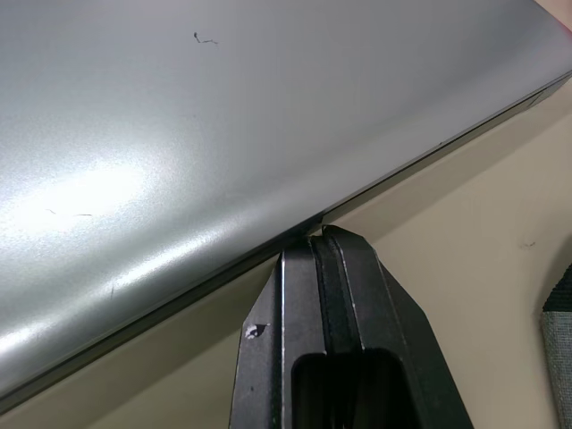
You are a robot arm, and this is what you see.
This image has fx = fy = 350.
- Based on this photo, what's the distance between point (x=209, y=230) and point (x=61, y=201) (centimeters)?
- It's about 3.6 centimetres.
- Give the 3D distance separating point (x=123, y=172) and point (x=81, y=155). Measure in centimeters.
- 1.2 centimetres
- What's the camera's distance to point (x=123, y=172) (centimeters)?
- 8.8 centimetres or so.
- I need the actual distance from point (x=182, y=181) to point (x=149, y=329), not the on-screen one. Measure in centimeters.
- Around 3.7 centimetres, point to point.
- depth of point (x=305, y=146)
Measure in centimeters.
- It's 9.8 centimetres away.
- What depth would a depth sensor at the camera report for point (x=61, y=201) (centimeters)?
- That's 8.3 centimetres.
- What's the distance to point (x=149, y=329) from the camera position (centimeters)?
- Around 8.6 centimetres.
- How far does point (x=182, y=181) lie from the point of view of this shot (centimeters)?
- That's 8.8 centimetres.
